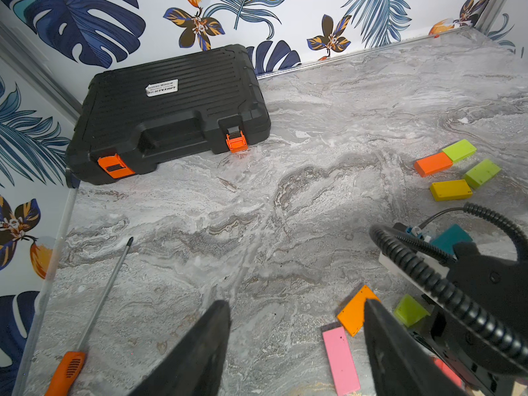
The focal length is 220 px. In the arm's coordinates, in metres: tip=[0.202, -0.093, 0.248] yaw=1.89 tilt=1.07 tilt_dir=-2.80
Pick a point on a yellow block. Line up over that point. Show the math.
Yellow block: pixel (450, 190)
Going straight down, the gripper lands at: (303, 338)
Gap right in the image ≈ 0.257 m
Gap up in the image ≈ 0.200 m
Image right, in the arm's axes = (cos(yaw), sin(yaw)) = (cos(1.89), sin(1.89)) = (-0.314, 0.949)
Image up, in the arm's axes = (-sin(yaw), cos(yaw)) = (-0.949, -0.314)
Move = gap right × image right + gap up × image up = 0.257 × (-0.314, 0.949) + 0.200 × (-0.949, -0.314) = (-0.270, 0.181) m
Target = tip + move = (0.202, -0.093) + (-0.270, 0.181) = (-0.068, 0.088) m
Distance to move = √((-0.270)² + 0.181²) = 0.325 m
Already lined up (within 0.02 m)? 0.325 ≥ 0.02, so no
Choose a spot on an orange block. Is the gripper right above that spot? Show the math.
Orange block: pixel (437, 162)
Going straight down, the gripper lands at: (303, 338)
Gap right in the image ≈ 0.255 m
Gap up in the image ≈ 0.257 m
Image right, in the arm's axes = (cos(yaw), sin(yaw)) = (cos(1.89), sin(1.89)) = (-0.314, 0.949)
Image up, in the arm's axes = (-sin(yaw), cos(yaw)) = (-0.949, -0.314)
Move = gap right × image right + gap up × image up = 0.255 × (-0.314, 0.949) + 0.257 × (-0.949, -0.314) = (-0.324, 0.161) m
Target = tip + move = (0.202, -0.093) + (-0.324, 0.161) = (-0.122, 0.068) m
Distance to move = √((-0.324)² + 0.161²) = 0.362 m
Lined up (within 0.02 m)? 0.362 ≥ 0.02, so no
